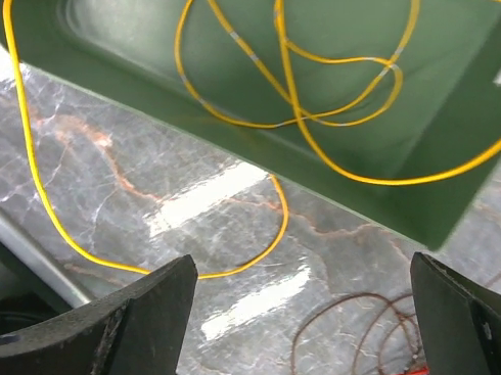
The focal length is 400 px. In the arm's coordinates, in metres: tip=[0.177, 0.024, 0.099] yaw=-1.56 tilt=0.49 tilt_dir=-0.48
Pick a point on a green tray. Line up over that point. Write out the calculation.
Green tray: pixel (97, 28)
Going straight down, the gripper lands at: (263, 181)
Offset right in the picture ≈ -0.072 m
Offset up in the picture ≈ 0.081 m
Picture right, in the arm's axes = (cos(yaw), sin(yaw)) = (cos(-1.56), sin(-1.56)) = (0.011, -1.000)
Picture up, in the arm's axes = (-sin(yaw), cos(yaw)) = (1.000, 0.011)
Move = offset right × picture right + offset up × picture up = -0.072 × (0.011, -1.000) + 0.081 × (1.000, 0.011) = (0.080, 0.073) m
Goal = tip + move = (0.177, 0.024) + (0.080, 0.073) = (0.257, 0.097) m
Distance to move = √(0.080² + 0.073²) = 0.108 m
Lined up before moving (within 0.02 m)? 0.108 ≥ 0.02, so no
